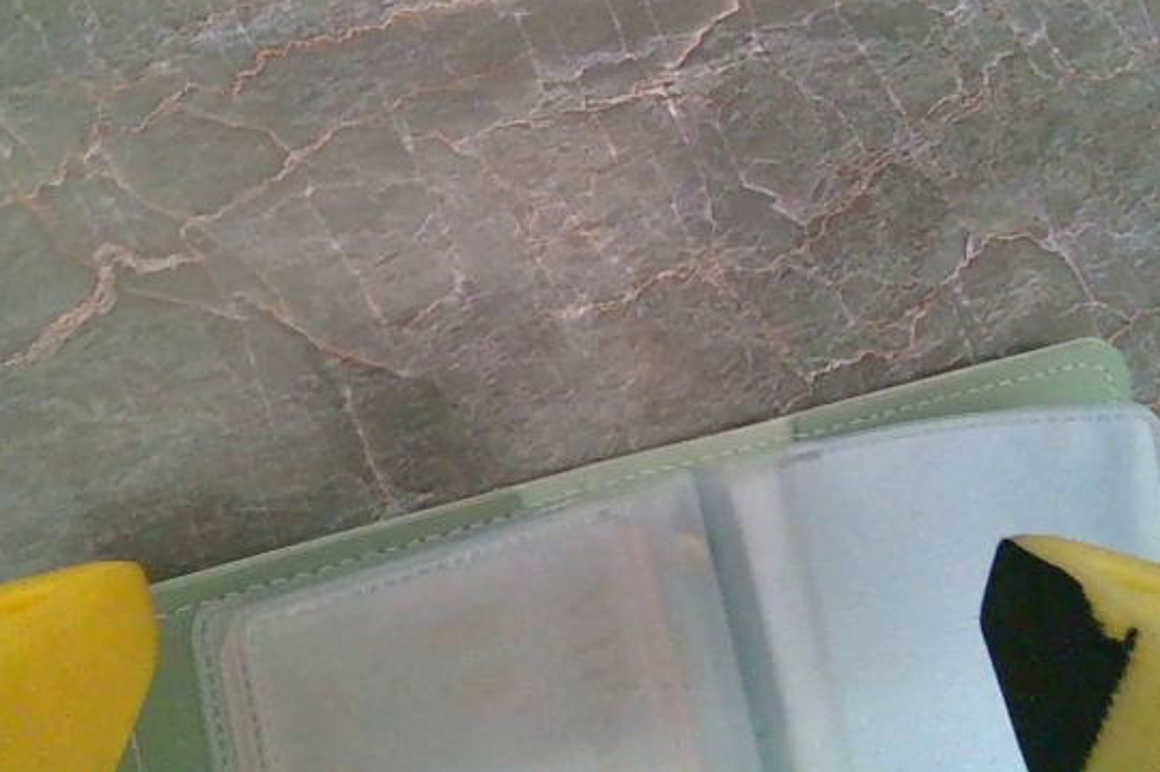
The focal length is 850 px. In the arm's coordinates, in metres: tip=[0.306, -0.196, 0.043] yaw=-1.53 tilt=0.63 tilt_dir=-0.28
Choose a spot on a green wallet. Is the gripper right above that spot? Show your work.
Green wallet: pixel (171, 749)
Spot straight below the gripper: (529, 542)
Gap right in the picture ≈ -0.048 m
Gap up in the picture ≈ -0.027 m
Picture right, in the arm's axes = (cos(yaw), sin(yaw)) = (cos(-1.53), sin(-1.53)) = (0.041, -0.999)
Picture up, in the arm's axes = (-sin(yaw), cos(yaw)) = (0.999, 0.041)
Move = gap right × picture right + gap up × picture up = -0.048 × (0.041, -0.999) + (-0.027) × (0.999, 0.041) = (-0.029, 0.047) m
Goal = tip + move = (0.306, -0.196) + (-0.029, 0.047) = (0.277, -0.149) m
Length of the move = √((-0.029)² + 0.047²) = 0.055 m
Lined up (within 0.02 m)? 0.055 ≥ 0.02, so no
